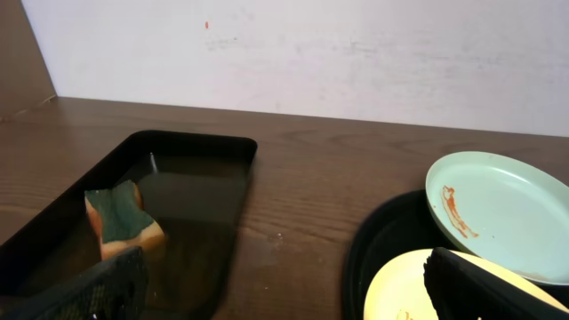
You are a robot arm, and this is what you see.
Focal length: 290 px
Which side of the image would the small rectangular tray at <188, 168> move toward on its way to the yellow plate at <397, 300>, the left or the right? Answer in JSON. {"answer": "right"}
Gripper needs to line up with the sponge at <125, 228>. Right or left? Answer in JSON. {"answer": "left"}
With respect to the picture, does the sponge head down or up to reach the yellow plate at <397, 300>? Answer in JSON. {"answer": "down"}
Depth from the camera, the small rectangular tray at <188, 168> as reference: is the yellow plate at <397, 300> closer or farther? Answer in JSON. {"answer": "closer"}
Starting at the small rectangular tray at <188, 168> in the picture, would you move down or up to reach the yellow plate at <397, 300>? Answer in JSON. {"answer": "down"}
